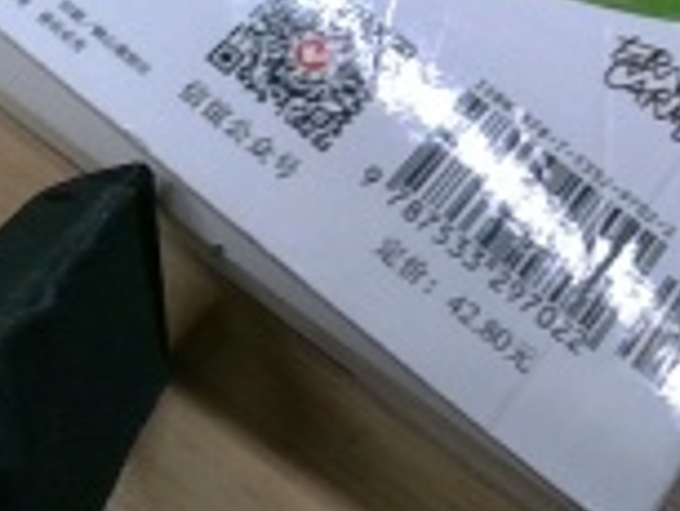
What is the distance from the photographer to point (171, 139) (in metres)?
0.091

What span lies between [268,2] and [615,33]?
36mm

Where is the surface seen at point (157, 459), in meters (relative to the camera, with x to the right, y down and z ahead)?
(-0.019, 0.021, 0.104)

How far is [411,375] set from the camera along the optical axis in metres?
0.089

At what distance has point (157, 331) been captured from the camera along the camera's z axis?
0.096m

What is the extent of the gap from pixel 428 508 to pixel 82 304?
1.74 inches

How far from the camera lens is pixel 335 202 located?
0.092 m

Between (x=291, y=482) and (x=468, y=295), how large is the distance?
2.9 cm

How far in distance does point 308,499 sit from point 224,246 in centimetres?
2.9

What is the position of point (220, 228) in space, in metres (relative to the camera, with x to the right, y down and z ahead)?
(-0.010, -0.002, 0.087)

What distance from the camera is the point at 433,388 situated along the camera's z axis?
0.088m

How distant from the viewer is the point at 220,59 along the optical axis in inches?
3.78

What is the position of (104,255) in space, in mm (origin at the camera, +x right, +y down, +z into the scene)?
(-18, 0, 78)

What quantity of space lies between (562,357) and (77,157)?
5.8 cm

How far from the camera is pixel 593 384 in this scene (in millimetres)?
87

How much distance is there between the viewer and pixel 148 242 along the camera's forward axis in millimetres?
86

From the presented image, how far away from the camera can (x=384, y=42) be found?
9.6 centimetres

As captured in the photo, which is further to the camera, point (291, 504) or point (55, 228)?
point (291, 504)

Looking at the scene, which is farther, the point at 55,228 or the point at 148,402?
the point at 148,402
